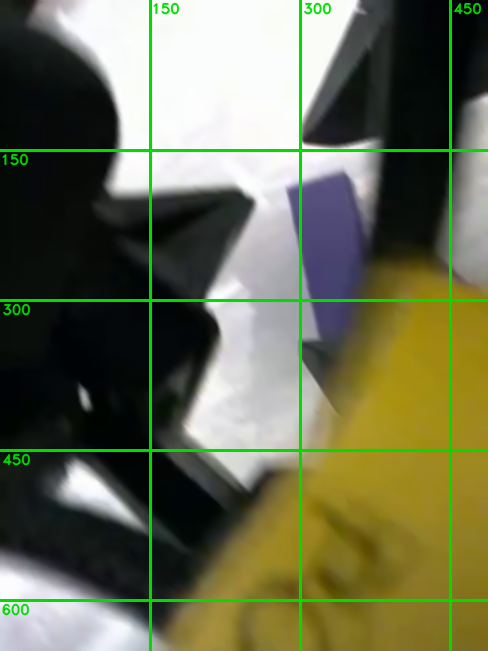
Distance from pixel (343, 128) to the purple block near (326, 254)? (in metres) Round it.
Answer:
Around 0.10 m.
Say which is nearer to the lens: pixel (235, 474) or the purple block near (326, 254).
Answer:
The purple block near (326, 254) is the nearer one.
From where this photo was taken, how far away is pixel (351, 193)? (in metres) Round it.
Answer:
Approximately 0.18 m.
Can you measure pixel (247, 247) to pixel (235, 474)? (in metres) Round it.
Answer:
approx 0.11 m
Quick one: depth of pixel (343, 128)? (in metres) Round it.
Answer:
Pixel (343, 128) sits about 0.09 m away.
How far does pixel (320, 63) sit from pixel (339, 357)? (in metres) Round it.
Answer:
My estimate is 0.15 m.
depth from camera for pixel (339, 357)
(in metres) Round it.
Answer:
Pixel (339, 357) sits about 0.09 m away.
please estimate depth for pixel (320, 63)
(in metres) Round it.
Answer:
0.18 m, roughly.
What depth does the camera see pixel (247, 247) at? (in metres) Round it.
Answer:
I'd say 0.20 m.
